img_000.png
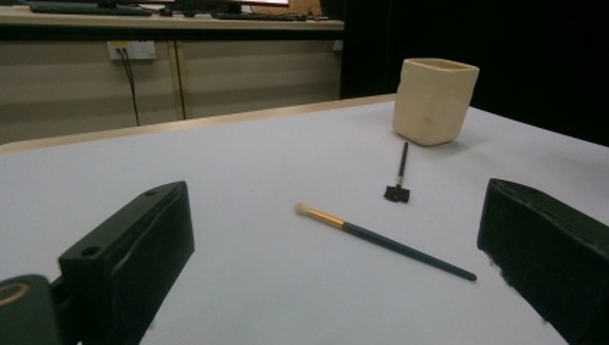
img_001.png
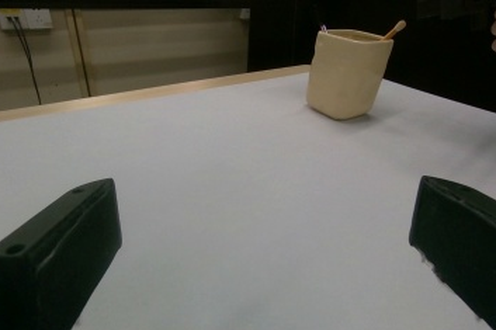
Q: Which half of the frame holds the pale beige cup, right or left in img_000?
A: right
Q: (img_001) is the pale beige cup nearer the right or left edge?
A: right
